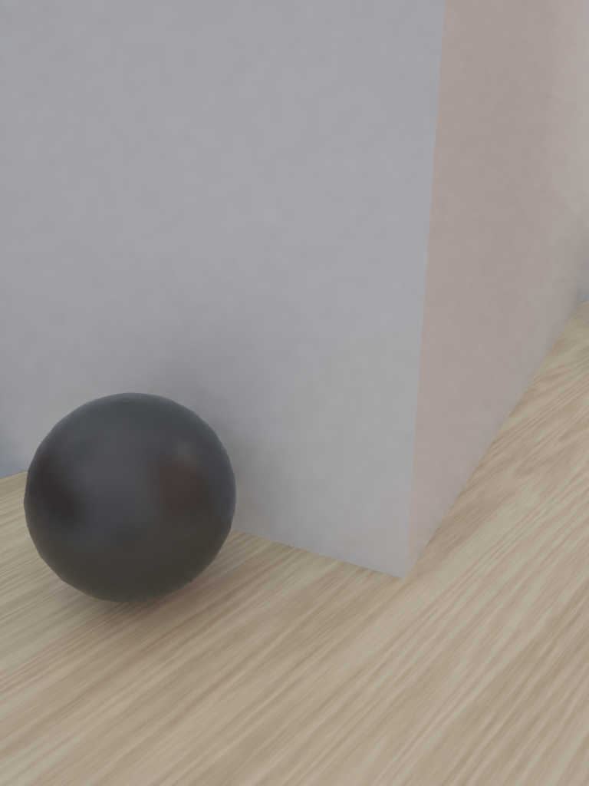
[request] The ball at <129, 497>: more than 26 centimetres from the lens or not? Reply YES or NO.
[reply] NO
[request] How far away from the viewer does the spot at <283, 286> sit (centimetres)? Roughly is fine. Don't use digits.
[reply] Twenty-one centimetres
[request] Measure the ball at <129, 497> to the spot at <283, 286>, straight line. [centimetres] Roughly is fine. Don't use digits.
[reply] Seven centimetres
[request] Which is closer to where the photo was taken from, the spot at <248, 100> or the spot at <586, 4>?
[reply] The spot at <248, 100>
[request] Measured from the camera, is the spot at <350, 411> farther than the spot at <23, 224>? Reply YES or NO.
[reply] NO
